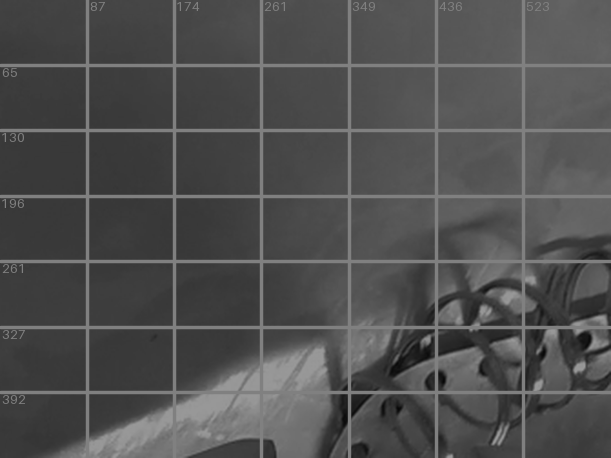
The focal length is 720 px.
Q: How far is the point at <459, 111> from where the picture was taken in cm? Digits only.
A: 11.1
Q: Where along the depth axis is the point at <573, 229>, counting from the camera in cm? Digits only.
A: 12.4
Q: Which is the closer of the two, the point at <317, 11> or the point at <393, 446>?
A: point at <317, 11>
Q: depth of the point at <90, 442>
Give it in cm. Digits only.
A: 10.6
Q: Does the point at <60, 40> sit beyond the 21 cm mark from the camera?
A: no
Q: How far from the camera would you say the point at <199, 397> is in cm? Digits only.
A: 11.0
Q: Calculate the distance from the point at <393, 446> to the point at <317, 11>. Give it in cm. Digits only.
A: 7.3
